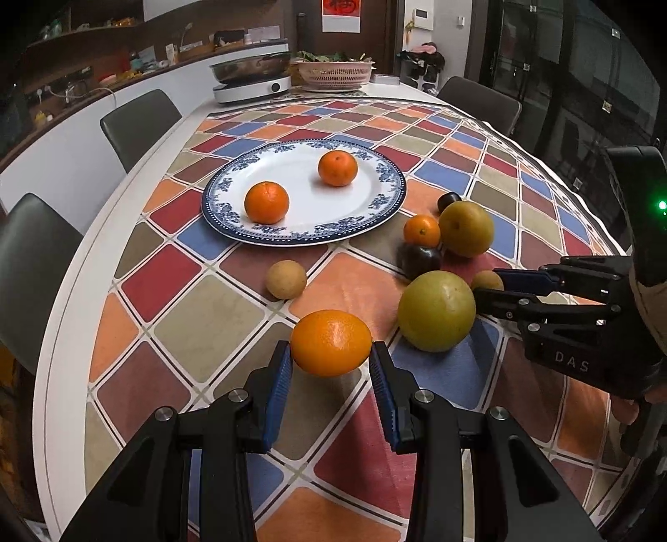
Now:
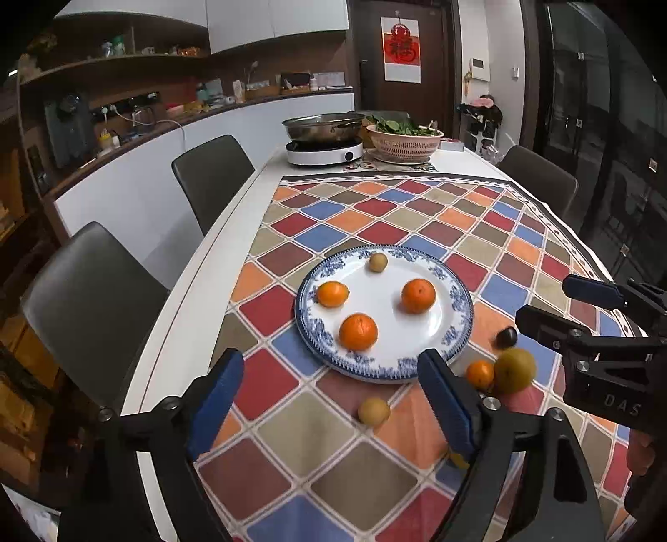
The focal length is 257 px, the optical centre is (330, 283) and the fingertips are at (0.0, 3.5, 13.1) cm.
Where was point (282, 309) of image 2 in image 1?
[191, 207]
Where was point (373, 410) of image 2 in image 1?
[282, 271]
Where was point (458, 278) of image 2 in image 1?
[385, 157]
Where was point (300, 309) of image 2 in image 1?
[207, 198]
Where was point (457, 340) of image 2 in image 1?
[388, 204]
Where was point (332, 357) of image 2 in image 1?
[236, 230]
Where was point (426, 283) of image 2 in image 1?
[345, 153]
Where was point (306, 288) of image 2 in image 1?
[215, 181]
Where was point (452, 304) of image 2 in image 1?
[379, 177]
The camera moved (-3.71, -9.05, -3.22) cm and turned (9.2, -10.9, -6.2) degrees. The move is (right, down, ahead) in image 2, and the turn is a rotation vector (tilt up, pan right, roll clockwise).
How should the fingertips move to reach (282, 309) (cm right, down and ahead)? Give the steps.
Match in image 1: (191, 207)
Lens distortion: too large to triangulate
Estimated depth ≈ 32.1 cm
Right of the camera ≈ -6.2 cm
Down from the camera ≈ 3.2 cm
From the fingertips = (right, down, depth) - fingertips = (-6.2, 3.2, 32.1) - (0.0, 3.5, 13.1) = (-6.2, -0.3, 19.0) cm
Would closing now pinch that exact spot? no
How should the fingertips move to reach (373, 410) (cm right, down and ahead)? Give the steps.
Match in image 1: (282, 271)
Lens distortion: too large to triangulate
Estimated depth ≈ 19.8 cm
Right of the camera ≈ 3.6 cm
Down from the camera ≈ 10.7 cm
From the fingertips = (right, down, depth) - fingertips = (3.6, 10.7, 19.8) - (0.0, 3.5, 13.1) = (3.6, 7.2, 6.7) cm
Would closing now pinch that exact spot? no
